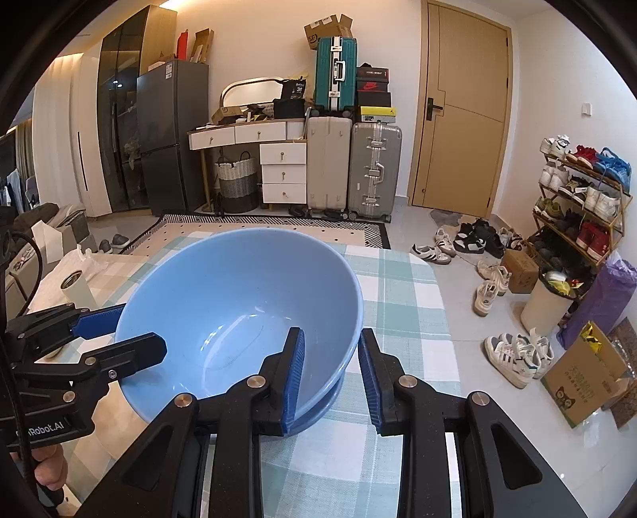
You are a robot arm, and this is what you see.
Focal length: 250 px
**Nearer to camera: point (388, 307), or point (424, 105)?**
Point (388, 307) is nearer the lens.

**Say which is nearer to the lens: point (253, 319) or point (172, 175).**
Pretty sure it's point (253, 319).

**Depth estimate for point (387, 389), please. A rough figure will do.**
Somewhere near 3 in.

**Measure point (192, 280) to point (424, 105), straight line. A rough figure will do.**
Straight line: 104 in.

